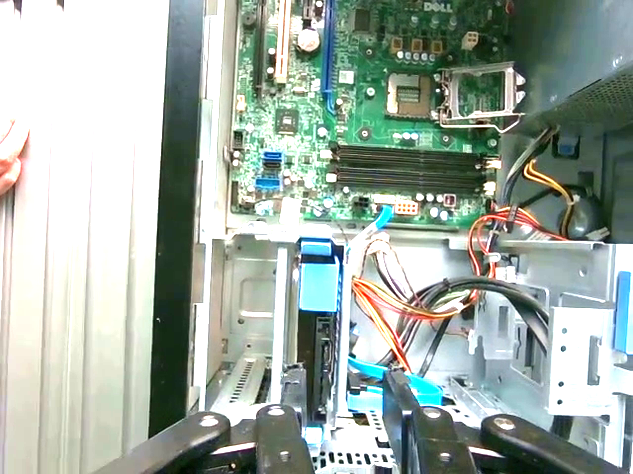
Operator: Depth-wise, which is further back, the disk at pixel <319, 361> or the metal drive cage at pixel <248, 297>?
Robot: The farther one is the metal drive cage.
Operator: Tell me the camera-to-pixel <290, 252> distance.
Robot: Pixel <290, 252> sits about 22.3cm away.
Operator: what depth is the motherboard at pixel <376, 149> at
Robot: It's roughly 35.1cm from the lens.
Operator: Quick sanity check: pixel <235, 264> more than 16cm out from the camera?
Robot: Yes
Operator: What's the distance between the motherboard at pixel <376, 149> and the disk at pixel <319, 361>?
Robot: My estimate is 20.6cm.
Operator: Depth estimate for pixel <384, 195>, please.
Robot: I'd say 35.0cm.
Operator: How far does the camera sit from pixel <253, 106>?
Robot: Depth: 35.4cm.
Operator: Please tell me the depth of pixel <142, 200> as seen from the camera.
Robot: Around 37.0cm.
